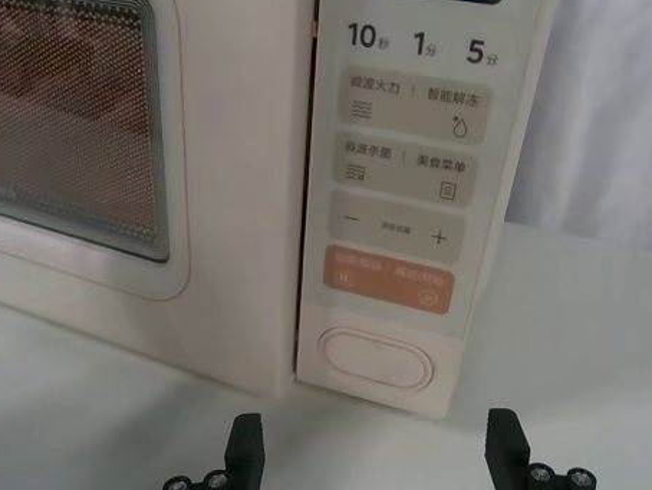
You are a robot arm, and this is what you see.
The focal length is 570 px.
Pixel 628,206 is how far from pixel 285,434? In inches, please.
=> I'd say 17.4in.
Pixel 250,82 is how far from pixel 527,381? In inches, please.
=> I'd say 9.2in.
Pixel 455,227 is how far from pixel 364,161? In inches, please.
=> I'd say 1.8in.
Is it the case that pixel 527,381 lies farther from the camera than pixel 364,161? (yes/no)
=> Yes.
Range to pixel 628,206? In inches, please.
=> Looks like 21.8in.
